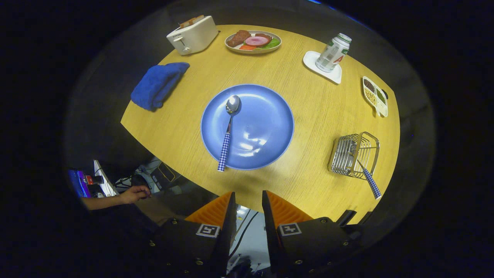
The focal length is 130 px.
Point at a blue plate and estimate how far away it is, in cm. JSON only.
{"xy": [263, 126], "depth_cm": 28.2}
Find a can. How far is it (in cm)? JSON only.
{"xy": [325, 61], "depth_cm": 24.5}
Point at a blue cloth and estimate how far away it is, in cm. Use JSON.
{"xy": [156, 84], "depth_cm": 25.1}
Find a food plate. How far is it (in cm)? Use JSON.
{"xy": [256, 51], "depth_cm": 29.2}
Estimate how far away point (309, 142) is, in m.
0.279
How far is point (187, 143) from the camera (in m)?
0.297
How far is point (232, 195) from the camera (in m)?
0.137
